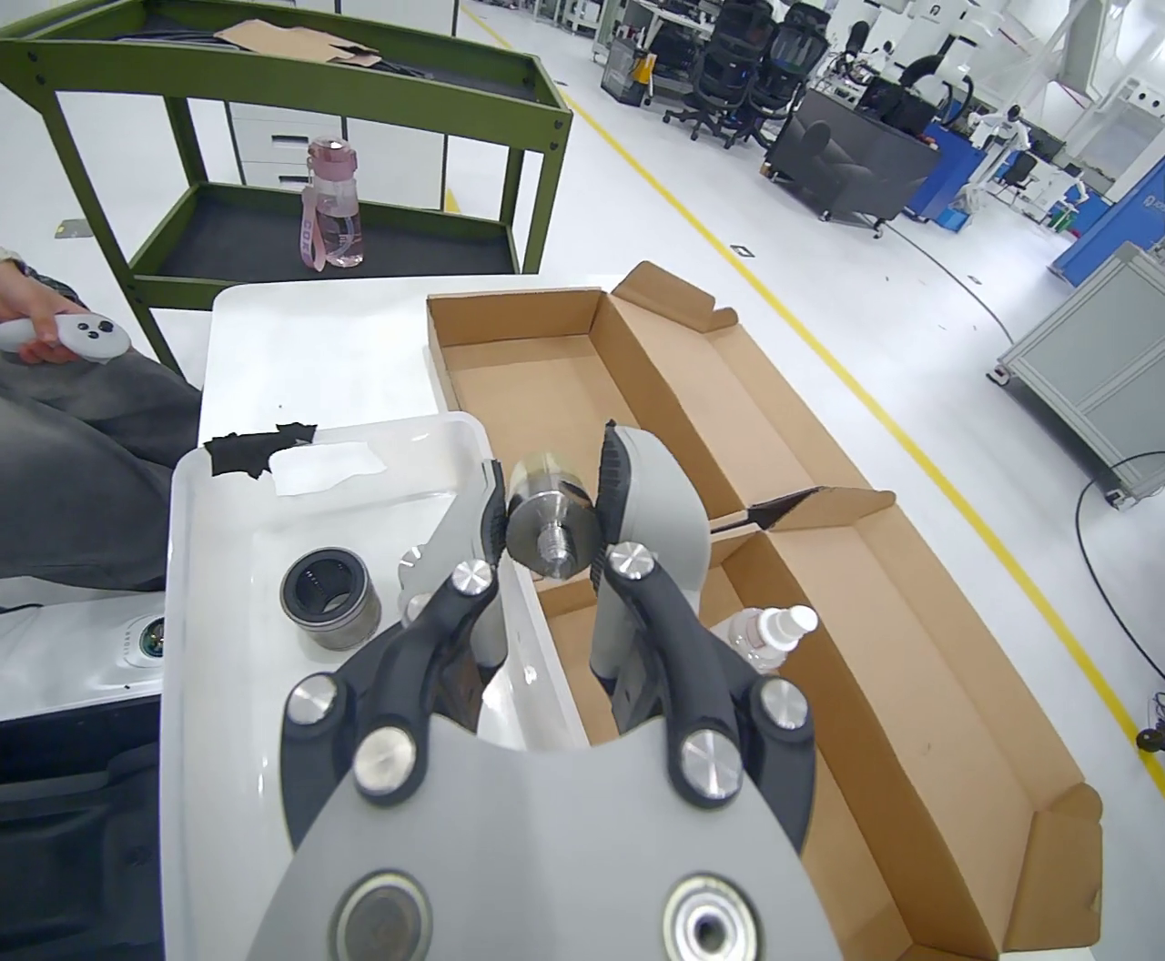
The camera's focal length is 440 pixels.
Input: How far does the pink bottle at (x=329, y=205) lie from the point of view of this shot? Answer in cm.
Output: 75.4 cm.
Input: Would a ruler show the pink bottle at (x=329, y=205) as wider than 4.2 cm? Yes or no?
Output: Yes.
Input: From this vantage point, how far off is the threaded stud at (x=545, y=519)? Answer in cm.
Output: 11.1 cm.
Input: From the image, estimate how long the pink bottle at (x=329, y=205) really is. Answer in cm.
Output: 21.4 cm.
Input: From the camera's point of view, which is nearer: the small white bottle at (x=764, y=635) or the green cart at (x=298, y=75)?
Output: The small white bottle.
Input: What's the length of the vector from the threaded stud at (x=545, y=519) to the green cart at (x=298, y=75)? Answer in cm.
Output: 69.2 cm.
